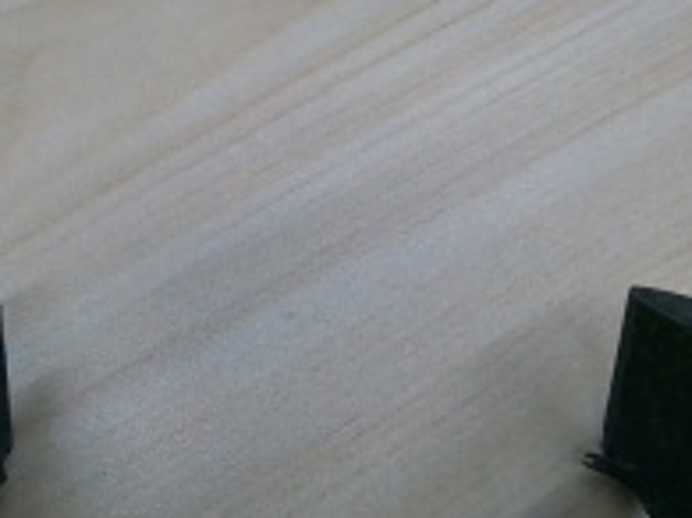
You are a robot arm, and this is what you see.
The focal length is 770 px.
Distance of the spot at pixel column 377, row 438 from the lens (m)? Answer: About 0.112 m.
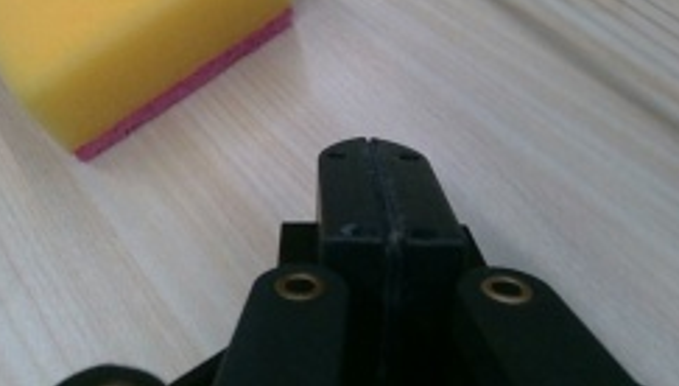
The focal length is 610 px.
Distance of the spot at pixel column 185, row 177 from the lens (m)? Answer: About 0.146 m.
